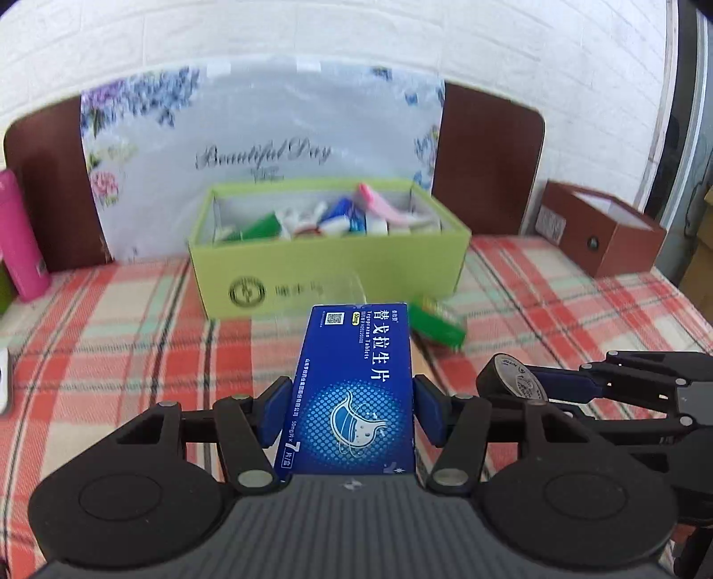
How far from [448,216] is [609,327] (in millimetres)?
293

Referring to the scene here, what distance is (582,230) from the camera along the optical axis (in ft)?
1.508

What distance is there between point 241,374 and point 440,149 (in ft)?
1.289

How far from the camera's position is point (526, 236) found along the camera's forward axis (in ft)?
1.820

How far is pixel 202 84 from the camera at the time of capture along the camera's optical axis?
29.8 centimetres

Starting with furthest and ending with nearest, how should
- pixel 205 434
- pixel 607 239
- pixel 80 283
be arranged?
pixel 607 239
pixel 80 283
pixel 205 434

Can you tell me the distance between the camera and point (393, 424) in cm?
11.8

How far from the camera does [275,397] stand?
12.6 cm

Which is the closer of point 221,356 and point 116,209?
point 221,356

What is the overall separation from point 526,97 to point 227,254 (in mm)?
523

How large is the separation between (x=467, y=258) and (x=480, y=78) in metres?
0.285

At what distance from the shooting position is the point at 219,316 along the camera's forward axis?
0.316 m

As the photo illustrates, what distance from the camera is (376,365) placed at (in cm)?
14.4

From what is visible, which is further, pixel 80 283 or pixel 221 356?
pixel 80 283

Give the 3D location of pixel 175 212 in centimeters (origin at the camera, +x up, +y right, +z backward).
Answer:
(11.9, -23.5, -38.5)

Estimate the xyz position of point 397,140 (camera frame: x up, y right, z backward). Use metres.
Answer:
(0.217, 0.061, -0.406)

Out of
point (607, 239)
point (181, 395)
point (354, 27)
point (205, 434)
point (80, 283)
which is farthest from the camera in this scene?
point (607, 239)

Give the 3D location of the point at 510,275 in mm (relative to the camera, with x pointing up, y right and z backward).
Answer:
(36, 226, -434)

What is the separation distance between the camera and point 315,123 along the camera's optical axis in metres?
0.367

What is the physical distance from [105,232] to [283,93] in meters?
0.307

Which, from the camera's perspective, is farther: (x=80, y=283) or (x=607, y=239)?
(x=607, y=239)

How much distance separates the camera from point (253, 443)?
0.244 ft

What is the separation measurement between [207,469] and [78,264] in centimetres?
39.9
